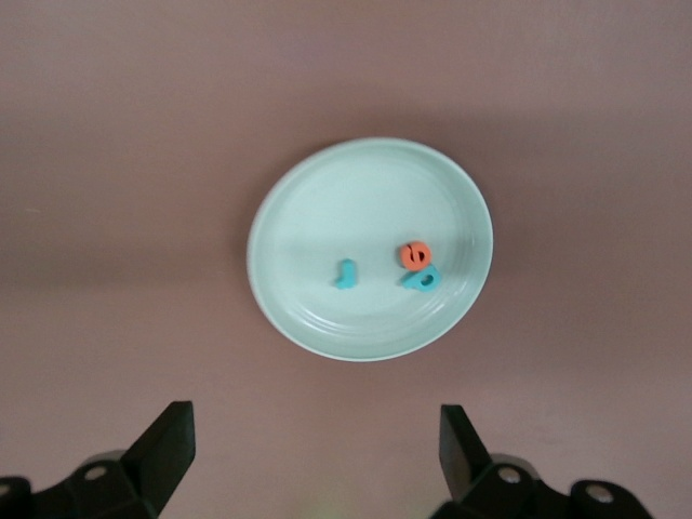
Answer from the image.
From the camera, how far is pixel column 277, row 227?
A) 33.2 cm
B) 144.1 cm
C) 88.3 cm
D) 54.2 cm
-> A
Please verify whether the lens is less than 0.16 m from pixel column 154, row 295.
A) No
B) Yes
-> A
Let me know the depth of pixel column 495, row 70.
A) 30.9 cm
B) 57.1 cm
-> A
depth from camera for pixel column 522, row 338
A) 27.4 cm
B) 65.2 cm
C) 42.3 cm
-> C
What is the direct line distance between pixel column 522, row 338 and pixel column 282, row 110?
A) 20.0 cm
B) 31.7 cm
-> B
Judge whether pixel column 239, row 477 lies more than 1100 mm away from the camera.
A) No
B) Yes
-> A
